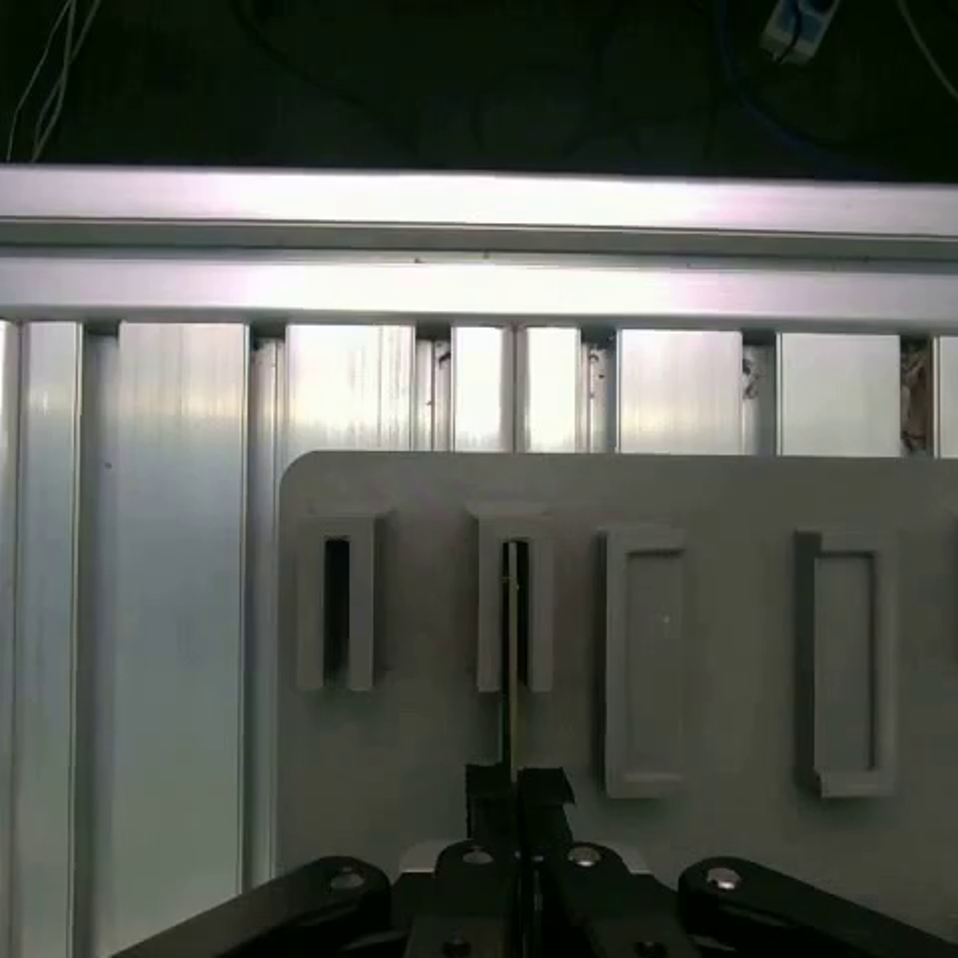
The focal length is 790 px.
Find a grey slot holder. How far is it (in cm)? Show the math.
Position in the image: (847, 627)
Opposite edges: (846, 533), (846, 797)
Apparent size = 797 - 533 = 264 px
True size ≈ 5.7 cm
Distance from the camera = focal length · true size / apparent size = 790 · 5.7 / 264 = 17.1 cm
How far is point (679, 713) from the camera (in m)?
0.173
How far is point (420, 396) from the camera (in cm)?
19.2
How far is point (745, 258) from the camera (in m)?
0.194
